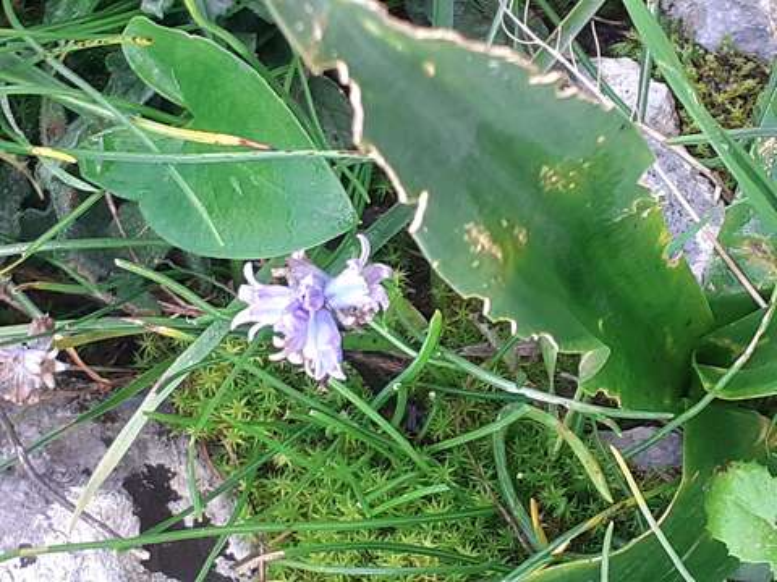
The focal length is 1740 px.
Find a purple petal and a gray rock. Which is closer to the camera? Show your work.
Purple petal: at (322, 348), depth ~ 36.3 cm
Gray rock: at (670, 167), depth ~ 43.7 cm
Comparison: 36.3 < 43.7
Closer: purple petal
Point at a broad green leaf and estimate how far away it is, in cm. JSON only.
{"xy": [224, 186], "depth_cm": 39.9}
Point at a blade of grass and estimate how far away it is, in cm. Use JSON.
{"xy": [149, 406], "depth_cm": 39.4}
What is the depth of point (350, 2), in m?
0.26
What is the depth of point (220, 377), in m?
0.44
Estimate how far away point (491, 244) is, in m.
0.32
